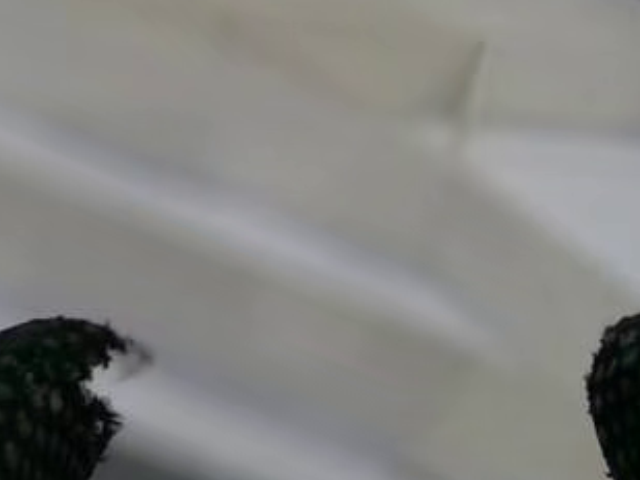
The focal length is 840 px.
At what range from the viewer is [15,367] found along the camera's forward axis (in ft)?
0.25

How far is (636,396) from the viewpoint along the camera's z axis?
3.55 inches

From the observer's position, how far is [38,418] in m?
0.07

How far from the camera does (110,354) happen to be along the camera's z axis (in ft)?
0.32

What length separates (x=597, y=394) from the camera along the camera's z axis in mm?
99

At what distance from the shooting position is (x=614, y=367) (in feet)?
0.31
